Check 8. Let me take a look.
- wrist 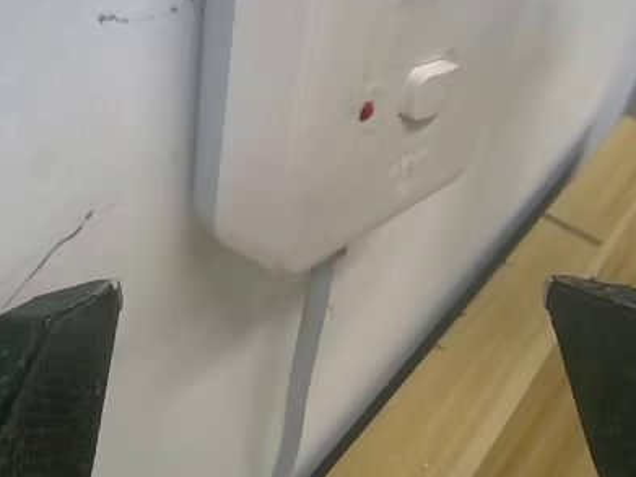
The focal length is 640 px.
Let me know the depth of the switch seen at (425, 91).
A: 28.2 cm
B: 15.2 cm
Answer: B: 15.2 cm
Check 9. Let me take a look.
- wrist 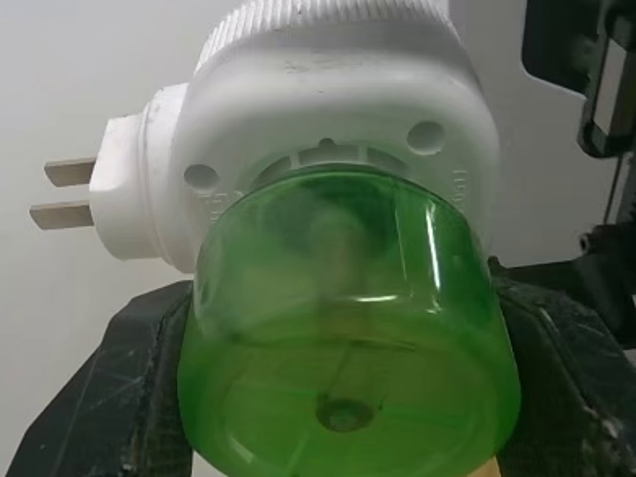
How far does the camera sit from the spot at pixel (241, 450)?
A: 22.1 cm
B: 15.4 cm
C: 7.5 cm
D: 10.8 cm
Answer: C: 7.5 cm
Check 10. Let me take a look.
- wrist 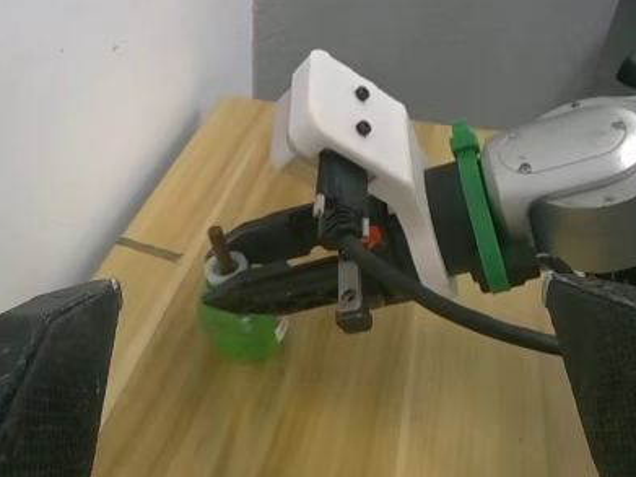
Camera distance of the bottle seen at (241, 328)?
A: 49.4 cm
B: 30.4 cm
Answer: B: 30.4 cm
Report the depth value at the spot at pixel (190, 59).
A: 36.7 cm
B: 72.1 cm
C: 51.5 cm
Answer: C: 51.5 cm
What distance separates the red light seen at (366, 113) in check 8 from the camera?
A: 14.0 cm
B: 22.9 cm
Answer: A: 14.0 cm
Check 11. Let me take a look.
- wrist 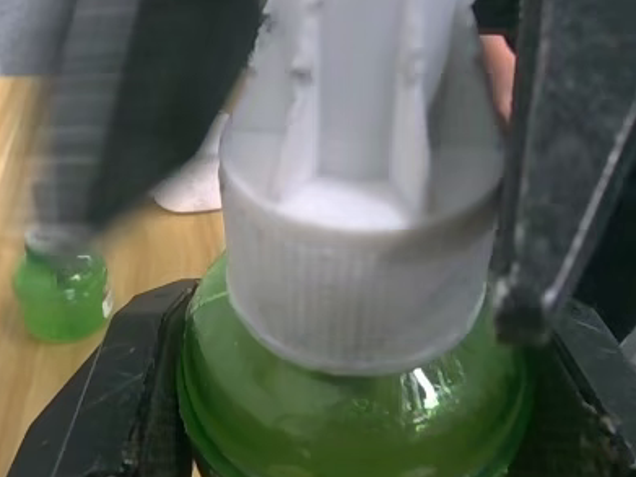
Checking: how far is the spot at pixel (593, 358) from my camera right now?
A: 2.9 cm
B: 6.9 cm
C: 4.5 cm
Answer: B: 6.9 cm
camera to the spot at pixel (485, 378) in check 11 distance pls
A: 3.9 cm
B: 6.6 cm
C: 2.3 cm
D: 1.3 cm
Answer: B: 6.6 cm
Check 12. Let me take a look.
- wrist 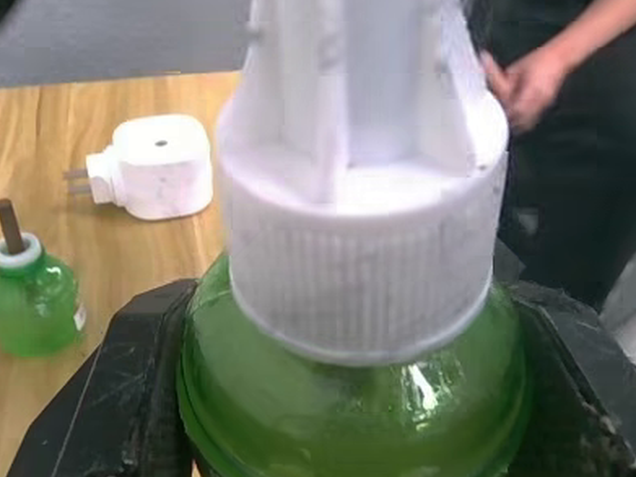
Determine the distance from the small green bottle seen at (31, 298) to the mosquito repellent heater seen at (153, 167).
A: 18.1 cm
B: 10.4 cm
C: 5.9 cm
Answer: B: 10.4 cm
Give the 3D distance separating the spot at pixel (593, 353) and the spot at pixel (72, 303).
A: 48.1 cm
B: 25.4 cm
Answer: B: 25.4 cm
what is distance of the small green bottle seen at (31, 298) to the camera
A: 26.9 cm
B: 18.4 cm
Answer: A: 26.9 cm
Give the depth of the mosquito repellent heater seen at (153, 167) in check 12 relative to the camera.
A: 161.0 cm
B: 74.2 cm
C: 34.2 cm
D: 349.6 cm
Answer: C: 34.2 cm
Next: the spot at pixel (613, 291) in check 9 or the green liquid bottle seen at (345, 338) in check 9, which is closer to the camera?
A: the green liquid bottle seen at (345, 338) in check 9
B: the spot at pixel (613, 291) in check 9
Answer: A: the green liquid bottle seen at (345, 338) in check 9
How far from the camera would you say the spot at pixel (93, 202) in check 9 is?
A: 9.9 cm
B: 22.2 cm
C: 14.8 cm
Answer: A: 9.9 cm
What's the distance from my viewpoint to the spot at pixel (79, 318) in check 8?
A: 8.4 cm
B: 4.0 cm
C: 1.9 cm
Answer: A: 8.4 cm
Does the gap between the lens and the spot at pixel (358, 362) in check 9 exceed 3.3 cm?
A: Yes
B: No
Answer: A: Yes
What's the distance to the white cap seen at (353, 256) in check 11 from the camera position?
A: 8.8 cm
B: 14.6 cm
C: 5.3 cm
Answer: C: 5.3 cm
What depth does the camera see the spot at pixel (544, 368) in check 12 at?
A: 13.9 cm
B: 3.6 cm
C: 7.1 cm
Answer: C: 7.1 cm
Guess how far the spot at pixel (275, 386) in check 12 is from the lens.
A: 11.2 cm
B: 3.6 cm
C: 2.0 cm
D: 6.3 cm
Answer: D: 6.3 cm
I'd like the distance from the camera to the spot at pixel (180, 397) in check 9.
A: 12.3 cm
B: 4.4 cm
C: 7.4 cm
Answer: C: 7.4 cm
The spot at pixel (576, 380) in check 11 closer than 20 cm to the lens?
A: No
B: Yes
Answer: B: Yes
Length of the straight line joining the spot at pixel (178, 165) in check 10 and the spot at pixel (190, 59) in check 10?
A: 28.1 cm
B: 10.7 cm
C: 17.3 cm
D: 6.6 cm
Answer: B: 10.7 cm
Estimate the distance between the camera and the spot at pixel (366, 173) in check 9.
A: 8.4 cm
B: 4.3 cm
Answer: A: 8.4 cm
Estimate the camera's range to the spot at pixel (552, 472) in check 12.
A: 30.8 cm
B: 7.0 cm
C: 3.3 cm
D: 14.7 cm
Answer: B: 7.0 cm
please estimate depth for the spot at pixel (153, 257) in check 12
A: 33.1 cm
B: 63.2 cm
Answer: A: 33.1 cm
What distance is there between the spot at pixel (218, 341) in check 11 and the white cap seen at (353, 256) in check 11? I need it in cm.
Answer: 2.2 cm
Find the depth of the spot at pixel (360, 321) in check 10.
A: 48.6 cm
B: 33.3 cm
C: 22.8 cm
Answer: C: 22.8 cm
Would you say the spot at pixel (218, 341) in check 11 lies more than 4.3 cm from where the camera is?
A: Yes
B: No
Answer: A: Yes
